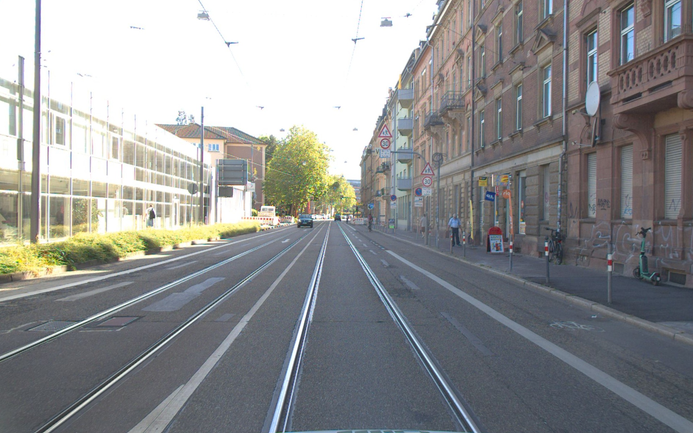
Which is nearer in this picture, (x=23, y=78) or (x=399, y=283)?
(x=399, y=283)

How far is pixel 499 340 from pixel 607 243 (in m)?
10.6

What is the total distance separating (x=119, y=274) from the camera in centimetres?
1467

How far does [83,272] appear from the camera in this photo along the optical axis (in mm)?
15143

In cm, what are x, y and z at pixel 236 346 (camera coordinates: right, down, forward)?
(-127, 143, 678)

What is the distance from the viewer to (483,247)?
28308mm

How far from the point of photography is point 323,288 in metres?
12.6

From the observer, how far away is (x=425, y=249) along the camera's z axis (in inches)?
1133

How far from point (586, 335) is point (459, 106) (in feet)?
96.8

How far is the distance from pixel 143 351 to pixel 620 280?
11.3 m

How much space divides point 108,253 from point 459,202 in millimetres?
22724

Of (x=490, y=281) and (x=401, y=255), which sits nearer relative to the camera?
(x=490, y=281)

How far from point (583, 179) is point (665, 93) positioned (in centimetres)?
611

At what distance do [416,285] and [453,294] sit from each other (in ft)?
4.59

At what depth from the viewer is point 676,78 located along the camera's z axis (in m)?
11.8

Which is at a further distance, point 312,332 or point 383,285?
point 383,285

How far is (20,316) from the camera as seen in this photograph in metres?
8.67

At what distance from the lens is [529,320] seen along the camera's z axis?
9073 mm

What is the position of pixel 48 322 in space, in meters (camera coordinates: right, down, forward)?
(-4.11, 1.39, 8.10)

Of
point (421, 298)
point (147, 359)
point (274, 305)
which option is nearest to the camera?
point (147, 359)

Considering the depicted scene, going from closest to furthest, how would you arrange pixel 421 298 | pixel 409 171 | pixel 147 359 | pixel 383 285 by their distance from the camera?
pixel 147 359
pixel 421 298
pixel 383 285
pixel 409 171

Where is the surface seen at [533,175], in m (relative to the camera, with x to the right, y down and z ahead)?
(7.25, -1.51, 22.58)

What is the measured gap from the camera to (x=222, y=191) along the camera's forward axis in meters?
60.4
